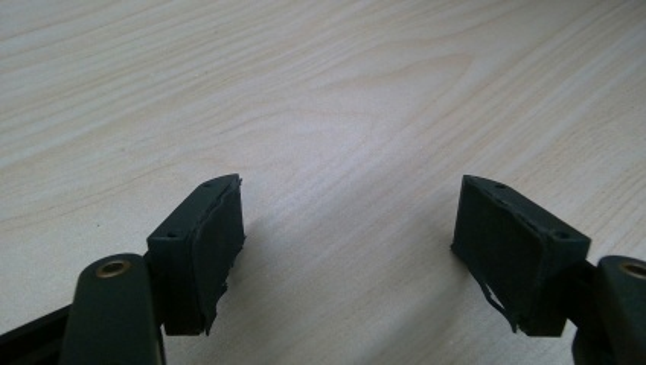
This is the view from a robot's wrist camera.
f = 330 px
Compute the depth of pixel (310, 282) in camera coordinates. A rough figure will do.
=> 0.10 m
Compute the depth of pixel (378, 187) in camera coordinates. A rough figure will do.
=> 0.12 m
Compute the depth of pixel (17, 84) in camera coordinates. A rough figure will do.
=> 0.14 m
